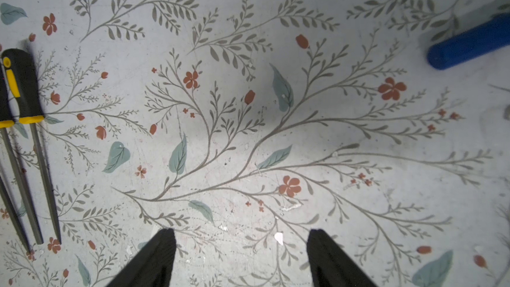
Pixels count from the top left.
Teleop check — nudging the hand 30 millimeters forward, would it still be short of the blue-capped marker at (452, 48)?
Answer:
Yep
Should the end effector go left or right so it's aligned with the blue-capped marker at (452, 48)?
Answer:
Right.
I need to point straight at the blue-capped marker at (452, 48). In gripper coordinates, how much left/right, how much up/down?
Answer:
Right by 118 millimeters, up by 75 millimeters.
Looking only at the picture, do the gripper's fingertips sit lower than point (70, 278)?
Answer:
Nope.
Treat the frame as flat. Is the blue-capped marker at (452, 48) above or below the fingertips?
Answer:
Above.
